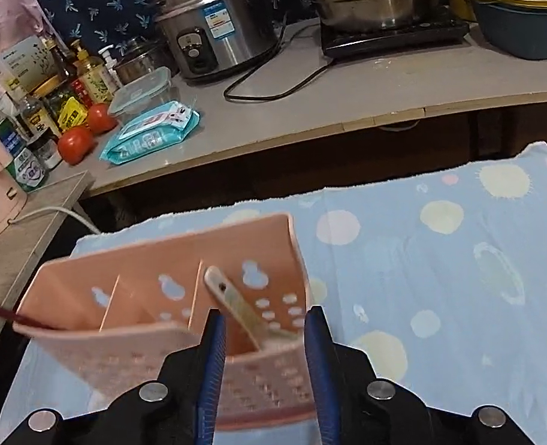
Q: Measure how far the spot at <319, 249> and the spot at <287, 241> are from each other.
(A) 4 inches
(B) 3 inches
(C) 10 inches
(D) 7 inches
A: D
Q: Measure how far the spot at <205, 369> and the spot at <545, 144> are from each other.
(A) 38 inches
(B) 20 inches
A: B
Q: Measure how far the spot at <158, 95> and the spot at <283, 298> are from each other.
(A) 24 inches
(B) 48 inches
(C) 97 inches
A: A
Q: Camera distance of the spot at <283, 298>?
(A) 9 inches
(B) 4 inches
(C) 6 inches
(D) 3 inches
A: A
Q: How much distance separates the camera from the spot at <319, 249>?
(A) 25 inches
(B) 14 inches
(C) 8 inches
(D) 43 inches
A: B
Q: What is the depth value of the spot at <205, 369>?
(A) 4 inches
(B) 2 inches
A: A
